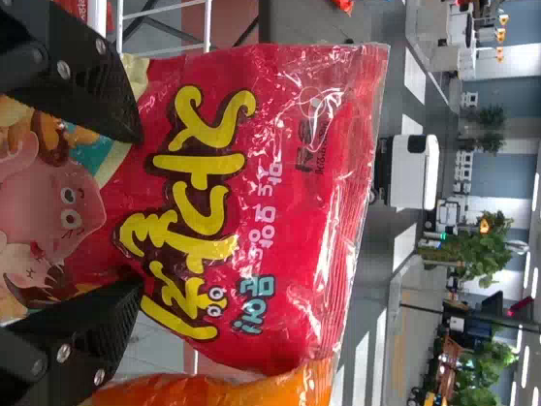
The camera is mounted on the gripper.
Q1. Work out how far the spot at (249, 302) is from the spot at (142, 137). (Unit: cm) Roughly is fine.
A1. About 9 cm.

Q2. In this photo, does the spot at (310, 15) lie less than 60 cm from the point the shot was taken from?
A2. No.

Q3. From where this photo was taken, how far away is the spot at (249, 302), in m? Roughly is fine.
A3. About 0.16 m.

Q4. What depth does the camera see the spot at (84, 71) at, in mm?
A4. About 128 mm.

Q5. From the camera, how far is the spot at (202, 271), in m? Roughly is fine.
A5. About 0.16 m.

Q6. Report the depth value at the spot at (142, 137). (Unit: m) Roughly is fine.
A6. About 0.17 m.

